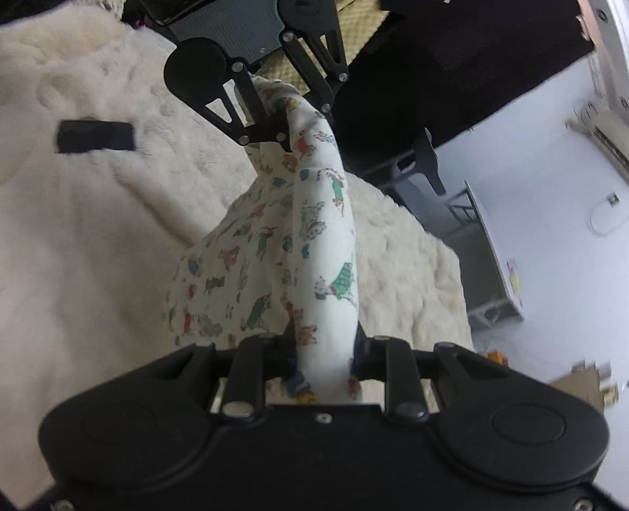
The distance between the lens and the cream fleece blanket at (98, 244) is 0.29 metres.
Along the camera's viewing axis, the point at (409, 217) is 1.12 metres out.
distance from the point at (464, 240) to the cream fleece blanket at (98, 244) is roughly 2.19 metres
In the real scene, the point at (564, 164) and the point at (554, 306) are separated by 1.21 metres, point to point.
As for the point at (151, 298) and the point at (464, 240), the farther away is the point at (464, 240).
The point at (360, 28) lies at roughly 0.92 metres from the camera.
